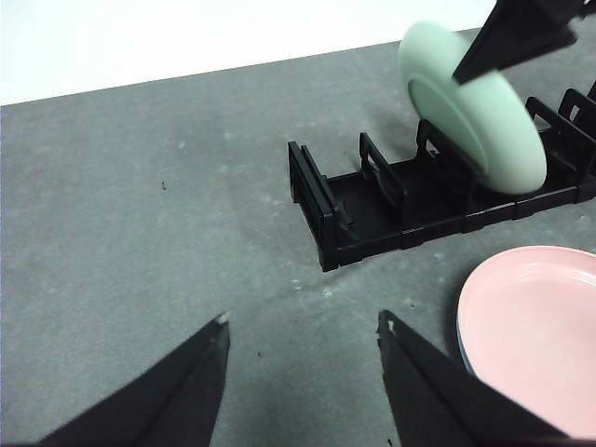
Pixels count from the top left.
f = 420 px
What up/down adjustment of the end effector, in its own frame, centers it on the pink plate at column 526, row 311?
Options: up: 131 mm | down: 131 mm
down: 131 mm
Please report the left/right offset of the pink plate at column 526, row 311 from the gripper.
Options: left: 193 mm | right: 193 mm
right: 193 mm
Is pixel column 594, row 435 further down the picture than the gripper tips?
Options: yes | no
yes
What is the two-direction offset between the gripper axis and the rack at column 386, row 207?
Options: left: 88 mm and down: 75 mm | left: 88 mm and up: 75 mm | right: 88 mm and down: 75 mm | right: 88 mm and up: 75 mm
right: 88 mm and down: 75 mm
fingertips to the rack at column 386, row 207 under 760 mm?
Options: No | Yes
Yes
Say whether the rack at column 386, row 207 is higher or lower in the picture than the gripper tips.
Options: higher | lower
higher
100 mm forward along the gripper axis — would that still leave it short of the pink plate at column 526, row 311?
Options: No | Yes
Yes
